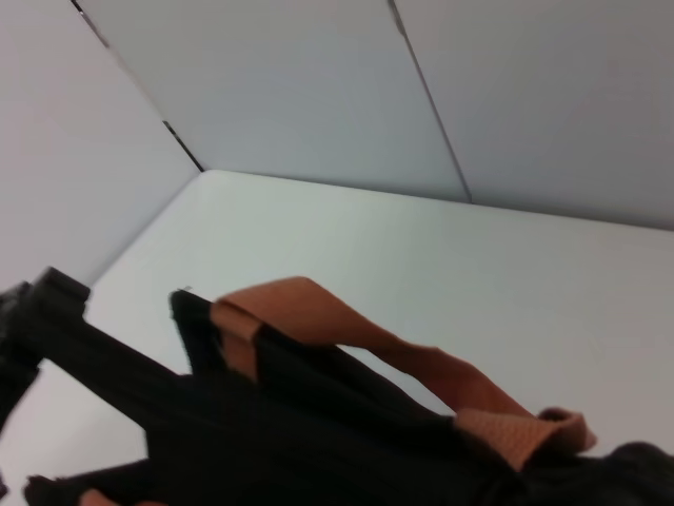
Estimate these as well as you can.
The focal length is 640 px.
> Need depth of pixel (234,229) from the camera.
The camera is separated from pixel (234,229) by 68.7 centimetres.
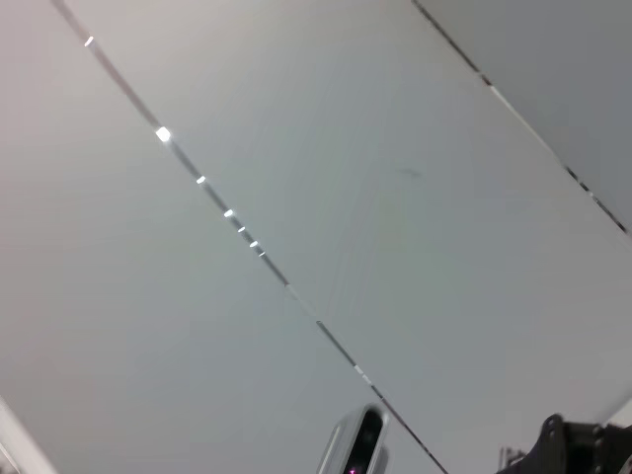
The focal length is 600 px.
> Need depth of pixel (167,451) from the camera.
The camera is separated from pixel (167,451) by 78.5 centimetres.
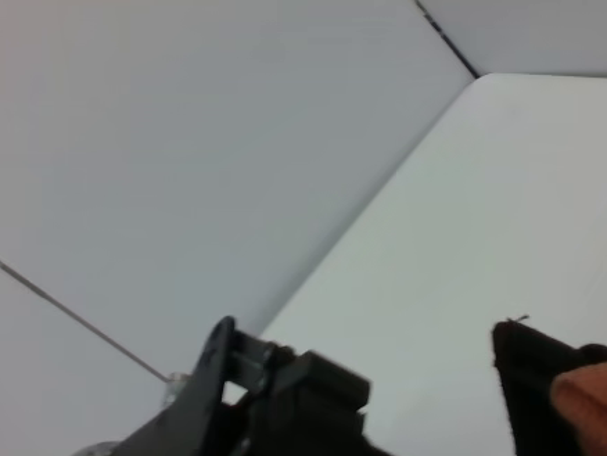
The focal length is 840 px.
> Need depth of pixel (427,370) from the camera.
The camera is separated from pixel (427,370) by 54.4 centimetres.
